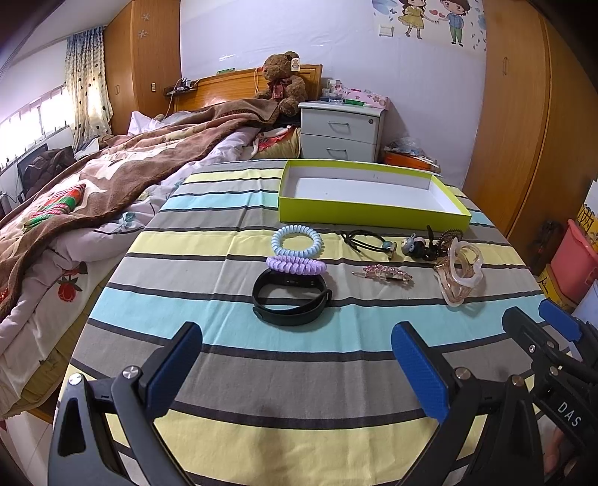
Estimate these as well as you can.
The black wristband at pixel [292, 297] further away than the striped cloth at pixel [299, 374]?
yes
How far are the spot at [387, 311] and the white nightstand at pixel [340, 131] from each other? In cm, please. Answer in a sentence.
The real-world distance between the spot at [387, 311] and the white nightstand at pixel [340, 131] is approximately 101.4 centimeters.
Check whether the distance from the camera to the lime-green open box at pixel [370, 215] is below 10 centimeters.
no
